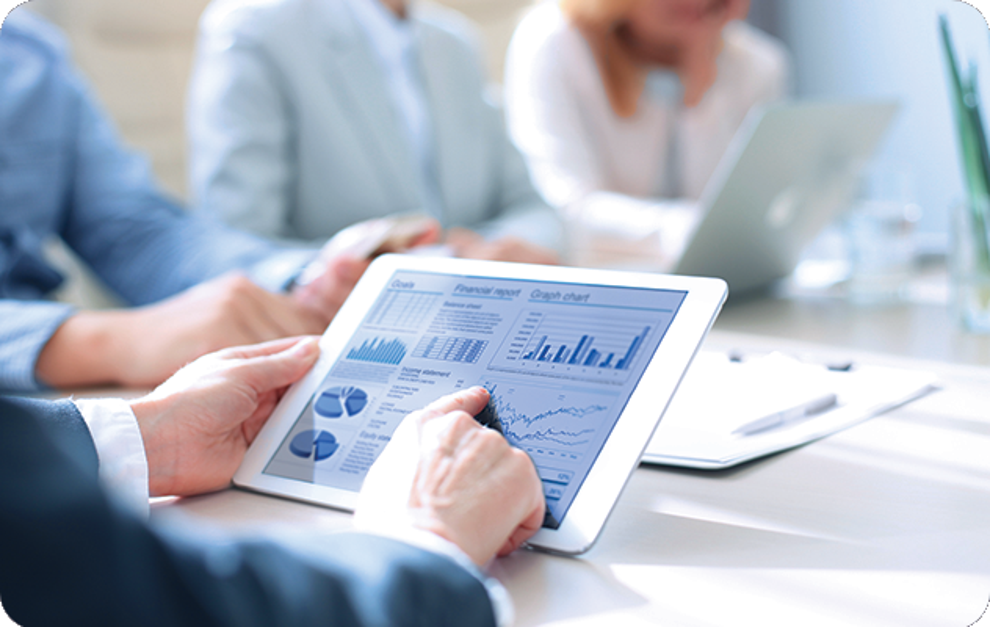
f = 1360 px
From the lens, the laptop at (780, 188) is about 125.2 cm away.
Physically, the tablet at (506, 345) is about 26.2 cm in length.
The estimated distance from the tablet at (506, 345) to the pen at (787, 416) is 21.0 cm.
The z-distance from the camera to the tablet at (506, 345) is 78.9 cm.
